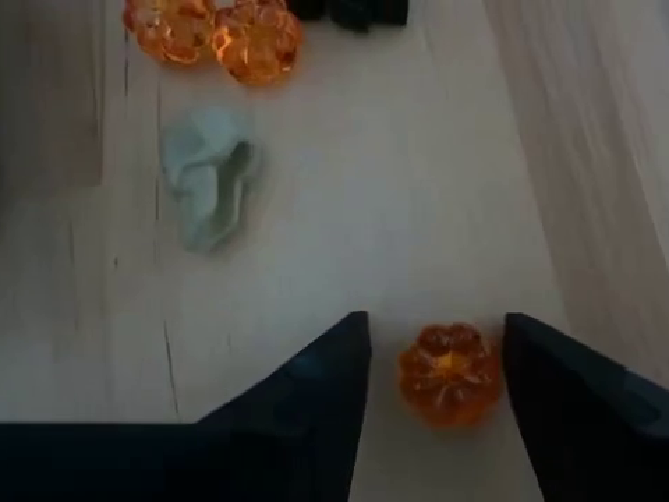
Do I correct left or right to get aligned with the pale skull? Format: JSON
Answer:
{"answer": "left"}
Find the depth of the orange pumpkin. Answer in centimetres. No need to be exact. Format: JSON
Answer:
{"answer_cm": 9}
